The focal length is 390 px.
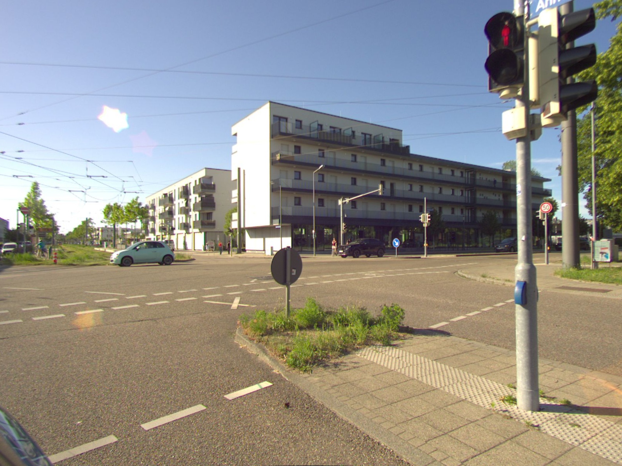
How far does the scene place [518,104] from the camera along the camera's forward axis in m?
2.93

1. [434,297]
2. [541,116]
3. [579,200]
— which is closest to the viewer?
[541,116]

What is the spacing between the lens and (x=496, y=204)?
65002 mm

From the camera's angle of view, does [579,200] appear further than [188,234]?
No

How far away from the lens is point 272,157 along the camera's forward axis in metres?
42.2

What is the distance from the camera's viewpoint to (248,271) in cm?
1615

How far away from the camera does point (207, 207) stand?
62.8m

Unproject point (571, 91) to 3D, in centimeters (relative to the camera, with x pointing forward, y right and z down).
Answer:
(273, 185, -98)

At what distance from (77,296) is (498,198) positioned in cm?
6772

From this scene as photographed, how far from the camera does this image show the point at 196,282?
1241 centimetres

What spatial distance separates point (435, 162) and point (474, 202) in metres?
9.79

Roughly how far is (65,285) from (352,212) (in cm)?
3838

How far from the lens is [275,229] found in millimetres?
45076

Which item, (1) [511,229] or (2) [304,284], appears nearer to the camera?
(2) [304,284]

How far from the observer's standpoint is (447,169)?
5813cm

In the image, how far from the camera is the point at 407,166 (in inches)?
2106

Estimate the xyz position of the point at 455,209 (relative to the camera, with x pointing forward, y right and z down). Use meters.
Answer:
(59.62, 22.36, -3.46)

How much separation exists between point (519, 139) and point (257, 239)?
47059 millimetres

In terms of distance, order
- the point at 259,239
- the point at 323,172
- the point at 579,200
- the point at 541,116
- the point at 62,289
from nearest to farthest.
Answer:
the point at 541,116 < the point at 62,289 < the point at 579,200 < the point at 323,172 < the point at 259,239

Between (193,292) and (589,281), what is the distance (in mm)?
11267

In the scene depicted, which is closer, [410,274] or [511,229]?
[410,274]

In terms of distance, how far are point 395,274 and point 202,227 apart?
5170cm

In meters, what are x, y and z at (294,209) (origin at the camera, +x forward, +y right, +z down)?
(43.47, -1.87, -2.51)
